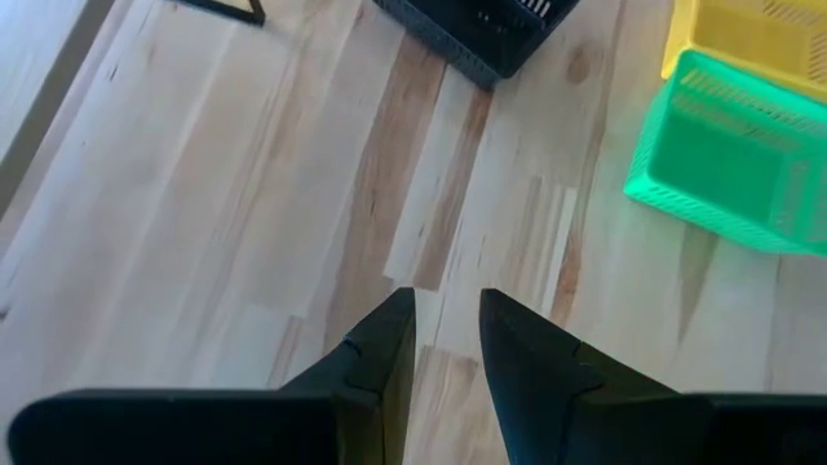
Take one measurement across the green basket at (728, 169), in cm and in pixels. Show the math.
True span ≈ 11.5 cm
Edges: (717, 232), (777, 87)
Apparent span = √((777 - 717)² + (232 - 87)²) = 157 px
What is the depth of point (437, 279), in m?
0.325
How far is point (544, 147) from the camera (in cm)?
35.2
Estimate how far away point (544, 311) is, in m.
0.327
